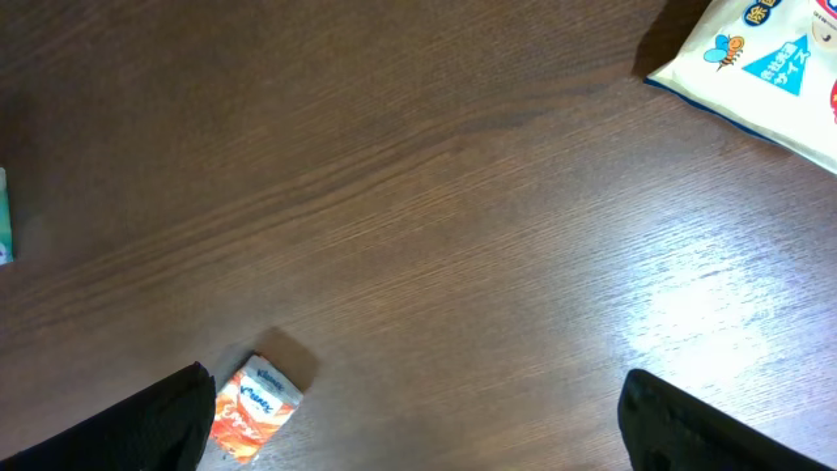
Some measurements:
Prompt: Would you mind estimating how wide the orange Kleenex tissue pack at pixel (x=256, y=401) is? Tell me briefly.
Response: Maybe 2.2 inches.

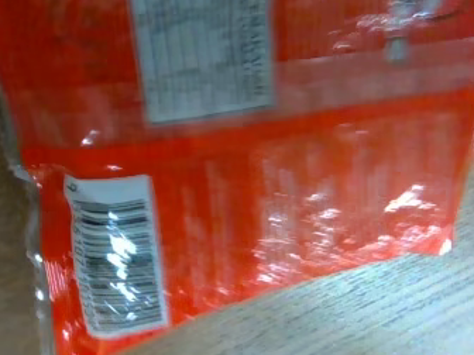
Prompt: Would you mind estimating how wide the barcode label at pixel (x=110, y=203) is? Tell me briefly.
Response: Maybe 0.8 inches.

